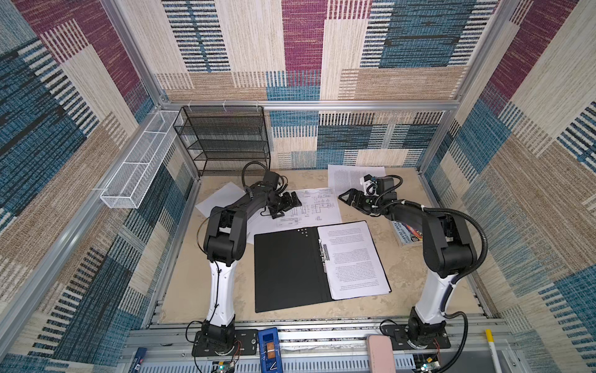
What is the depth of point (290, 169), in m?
1.27
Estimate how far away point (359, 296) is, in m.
0.85
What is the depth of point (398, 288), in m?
0.86
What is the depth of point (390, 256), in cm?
93.3
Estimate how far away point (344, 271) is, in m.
0.89
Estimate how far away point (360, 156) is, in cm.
122.4
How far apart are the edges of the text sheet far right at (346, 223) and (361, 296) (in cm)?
29.3
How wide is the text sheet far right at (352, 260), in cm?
22.8
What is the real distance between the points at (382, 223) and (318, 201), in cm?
30.3
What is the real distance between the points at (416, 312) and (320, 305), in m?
0.31
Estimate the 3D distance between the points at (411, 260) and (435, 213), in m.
0.39
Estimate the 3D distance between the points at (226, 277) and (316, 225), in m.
0.50
